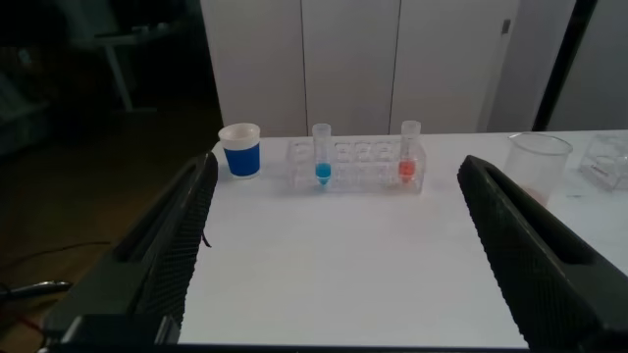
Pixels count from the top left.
Question: distance camera the spot at column 223, row 300
I need it in metres.
Answer: 0.39

Question: Kindly provide the distance between the spot at column 528, row 99 and the spot at column 383, row 64. I need it in metres.
Answer: 0.61

Question: i need the depth for the spot at column 26, row 164
I need it in metres.
Answer: 2.44

Question: Assess if the spot at column 528, row 99 is at a larger distance from the camera than the spot at column 164, row 283.
Answer: yes

